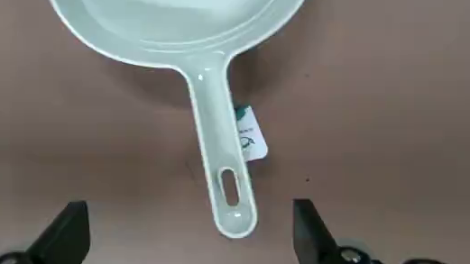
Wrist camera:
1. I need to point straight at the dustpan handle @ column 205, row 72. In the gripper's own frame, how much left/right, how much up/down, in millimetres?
2 mm right and 48 mm up
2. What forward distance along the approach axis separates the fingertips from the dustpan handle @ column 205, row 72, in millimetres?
about 113 mm
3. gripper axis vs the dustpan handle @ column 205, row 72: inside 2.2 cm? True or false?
false
